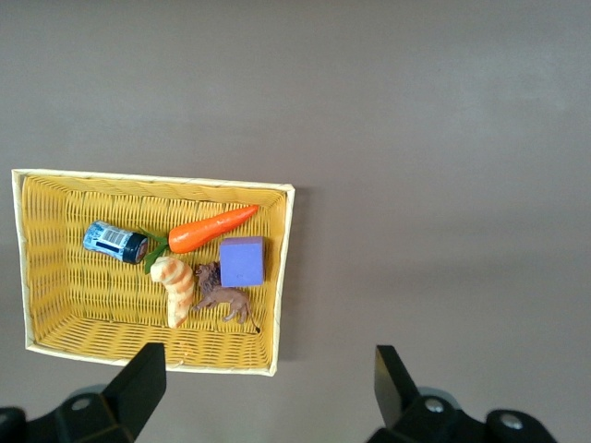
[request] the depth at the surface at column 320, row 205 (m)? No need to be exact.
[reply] Roughly 0.56 m.
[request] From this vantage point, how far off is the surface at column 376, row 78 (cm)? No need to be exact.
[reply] Close to 52 cm.
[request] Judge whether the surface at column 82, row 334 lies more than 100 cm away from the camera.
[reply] No.
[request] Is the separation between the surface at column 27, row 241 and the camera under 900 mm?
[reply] Yes.
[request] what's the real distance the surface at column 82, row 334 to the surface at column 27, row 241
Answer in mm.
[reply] About 170 mm, straight-line.
